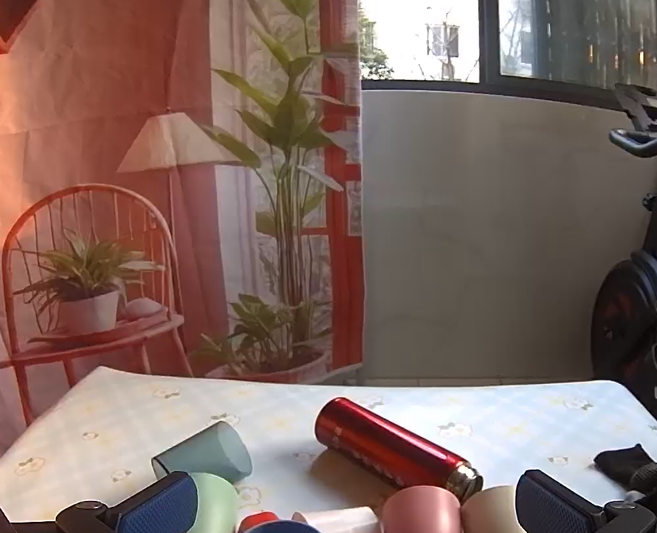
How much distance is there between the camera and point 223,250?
115.0cm

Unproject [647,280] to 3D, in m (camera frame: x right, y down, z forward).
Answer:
(0.853, 0.000, 1.120)

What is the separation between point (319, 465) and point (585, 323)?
1.372 meters

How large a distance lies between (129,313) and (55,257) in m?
0.223

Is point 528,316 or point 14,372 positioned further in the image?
point 528,316

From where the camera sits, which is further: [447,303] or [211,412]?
[447,303]

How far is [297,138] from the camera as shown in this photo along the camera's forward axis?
116.9cm

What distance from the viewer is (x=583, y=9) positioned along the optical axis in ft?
4.759

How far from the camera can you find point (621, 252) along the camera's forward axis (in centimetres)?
147.3

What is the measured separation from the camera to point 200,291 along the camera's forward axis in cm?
114.3

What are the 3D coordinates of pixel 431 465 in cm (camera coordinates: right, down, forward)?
(9.9, 19.1, 43.8)

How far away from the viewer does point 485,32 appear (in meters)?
1.471

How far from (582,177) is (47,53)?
1541mm

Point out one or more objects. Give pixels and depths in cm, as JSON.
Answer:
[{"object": "red metal flask", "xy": [395, 446], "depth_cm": 47.4}, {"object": "printed curtain", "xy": [84, 165], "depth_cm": 94.4}, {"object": "teal cup", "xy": [203, 451], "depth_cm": 46.5}, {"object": "black cloth", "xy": [642, 472], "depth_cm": 42.0}, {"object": "small white cup", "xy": [342, 530], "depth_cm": 36.3}, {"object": "green cup", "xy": [206, 530], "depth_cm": 36.2}]

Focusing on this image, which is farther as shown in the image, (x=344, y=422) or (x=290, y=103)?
(x=290, y=103)

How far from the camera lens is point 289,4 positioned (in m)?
1.072

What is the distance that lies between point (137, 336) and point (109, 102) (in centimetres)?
54.1

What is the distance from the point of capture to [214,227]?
3.687 ft
